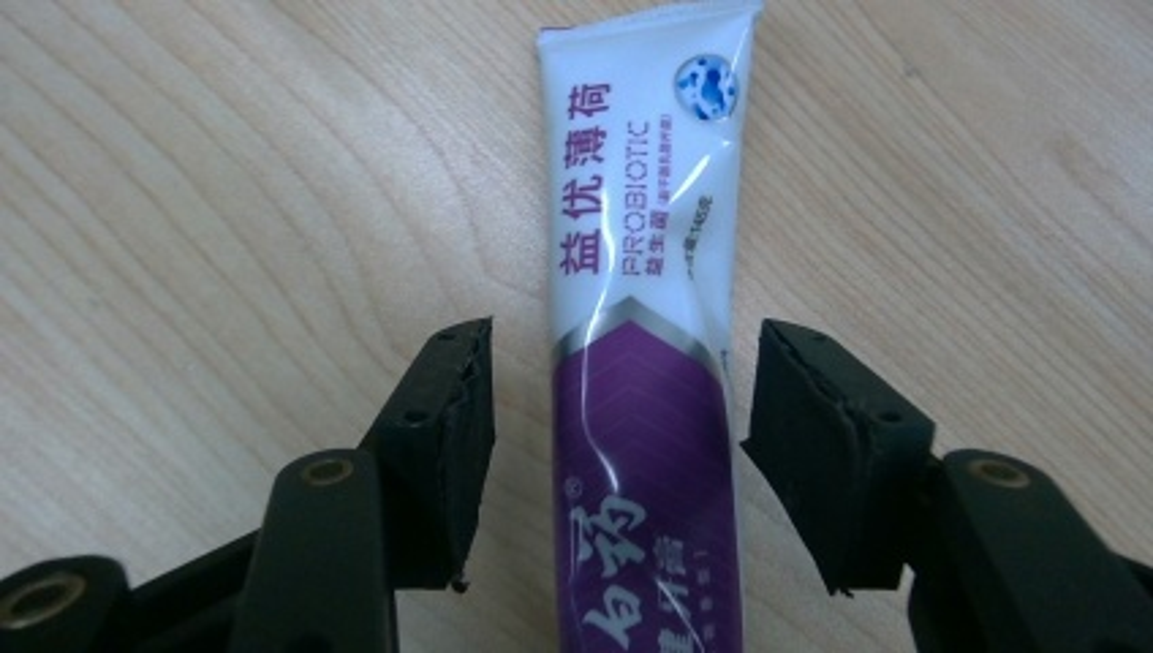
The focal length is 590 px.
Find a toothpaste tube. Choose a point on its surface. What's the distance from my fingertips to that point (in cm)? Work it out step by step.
Where the fingertips would meet: pixel (622, 360), depth ≈ 11.2 cm
Toothpaste tube: pixel (645, 72), depth ≈ 11.1 cm
Ahead = object depth − fingertip depth = 11.1 − 11.2 = -0.1 cm
Right of the fingertips ≈ 0.4 cm
Down from the fingertips ≈ -5.4 cm
Total distance = √(ahead² + right² + down²) = √((-0.1)² + 0.4² + (-5.4)²) = 5.4 cm
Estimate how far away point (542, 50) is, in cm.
12.2
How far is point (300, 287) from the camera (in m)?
0.123
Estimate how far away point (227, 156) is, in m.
0.126
